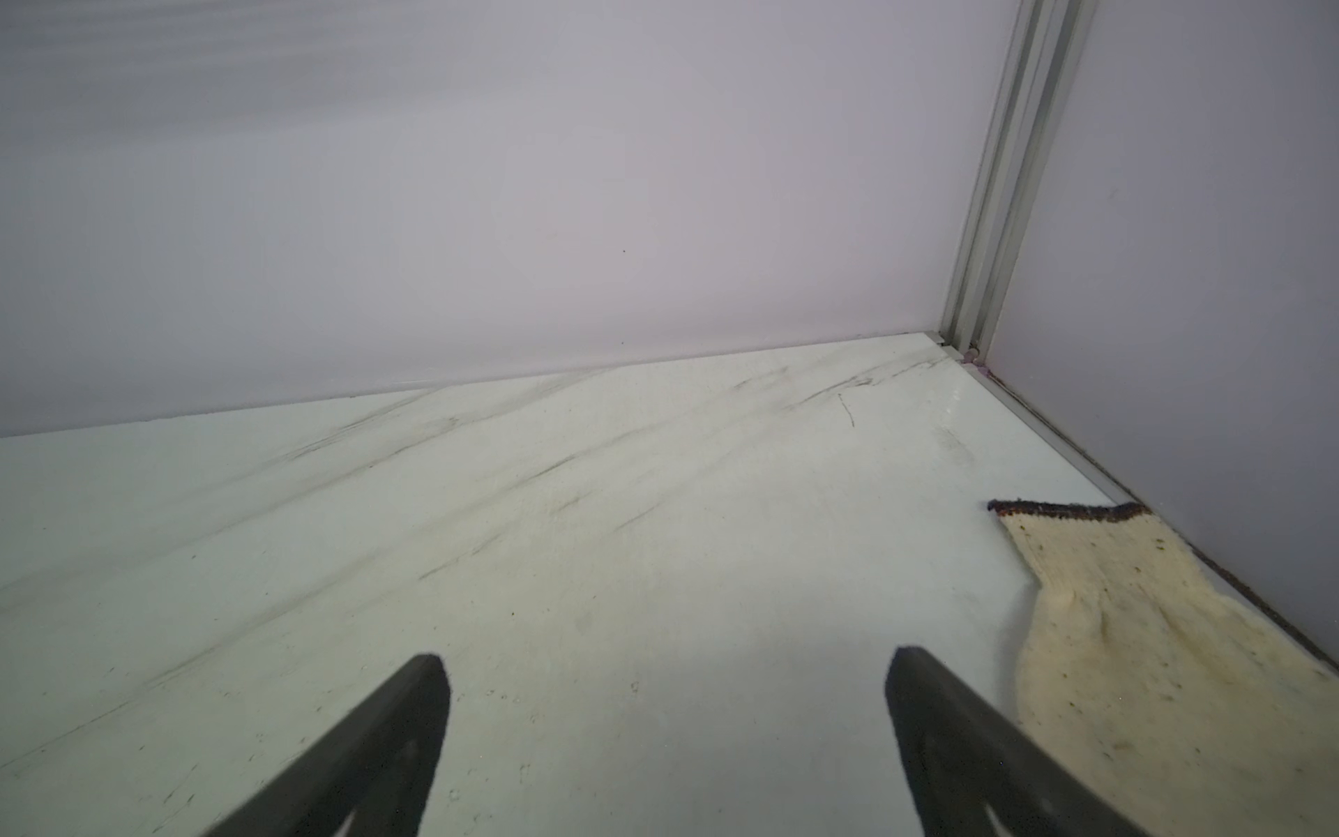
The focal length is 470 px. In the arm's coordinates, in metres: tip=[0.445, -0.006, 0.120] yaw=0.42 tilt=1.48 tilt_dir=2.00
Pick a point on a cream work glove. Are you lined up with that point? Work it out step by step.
Cream work glove: pixel (1130, 651)
Spot straight below the gripper: below the image
Offset right in the image ≈ 0.178 m
Offset up in the image ≈ 0.058 m
Image right, in the arm's axes = (cos(yaw), sin(yaw)) = (cos(0.42), sin(0.42)) = (0.913, 0.408)
Image up, in the arm's axes = (-sin(yaw), cos(yaw)) = (-0.408, 0.913)
Move = offset right * image right + offset up * image up = 0.178 * (0.913, 0.408) + 0.058 * (-0.408, 0.913) = (0.139, 0.126) m
New position = tip + move = (0.445, -0.006) + (0.139, 0.126) = (0.584, 0.120) m
Length of the move = sqrt(0.139^2 + 0.126^2) = 0.188 m
Lined up (within 0.02 m)? 0.188 >= 0.02, so no
